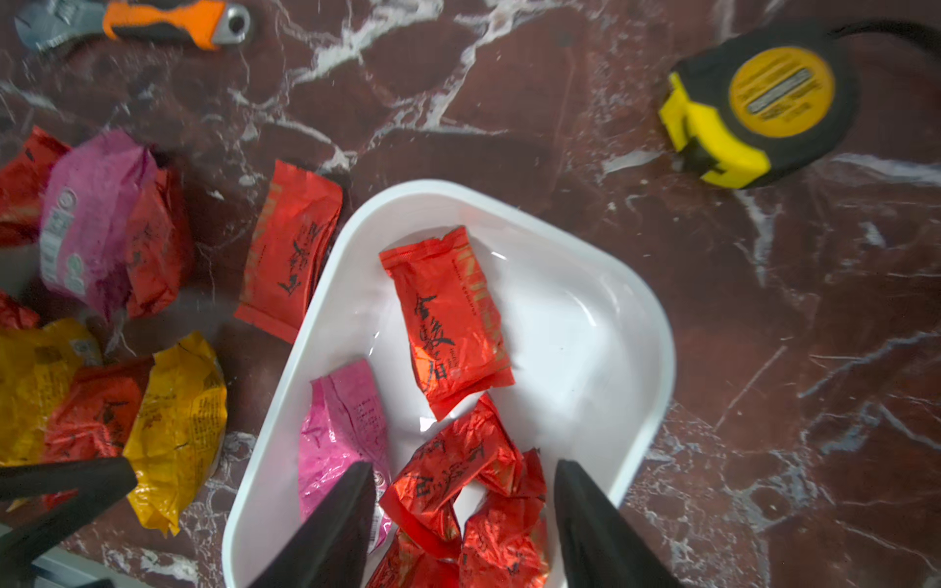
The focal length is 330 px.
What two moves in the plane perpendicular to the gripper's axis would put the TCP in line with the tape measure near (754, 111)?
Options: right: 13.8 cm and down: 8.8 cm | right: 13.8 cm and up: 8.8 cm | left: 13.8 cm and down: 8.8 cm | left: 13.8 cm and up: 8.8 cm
right: 13.8 cm and up: 8.8 cm
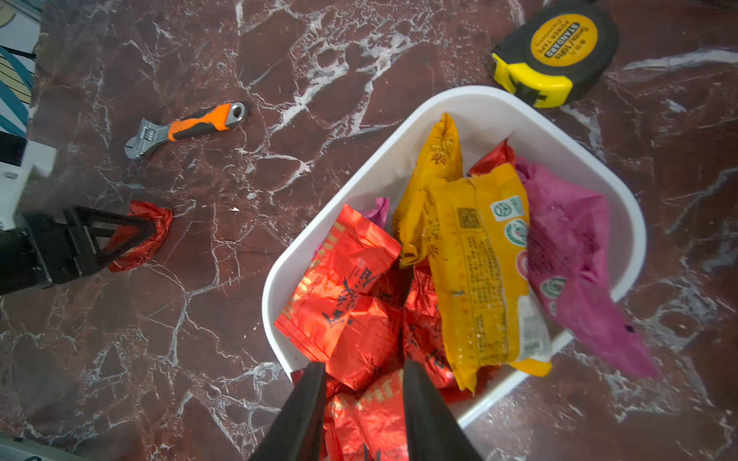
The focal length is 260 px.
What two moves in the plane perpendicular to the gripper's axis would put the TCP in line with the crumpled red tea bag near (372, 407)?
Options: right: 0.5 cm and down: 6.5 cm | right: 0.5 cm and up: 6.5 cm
right: 0.5 cm and down: 6.5 cm
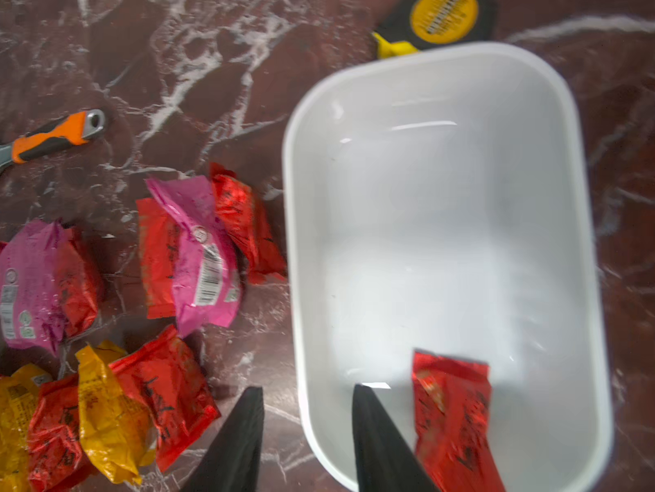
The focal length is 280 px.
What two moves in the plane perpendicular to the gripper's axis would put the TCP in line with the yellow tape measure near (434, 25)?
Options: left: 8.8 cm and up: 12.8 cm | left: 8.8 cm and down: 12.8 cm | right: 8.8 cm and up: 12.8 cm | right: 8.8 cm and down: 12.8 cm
right: 8.8 cm and up: 12.8 cm
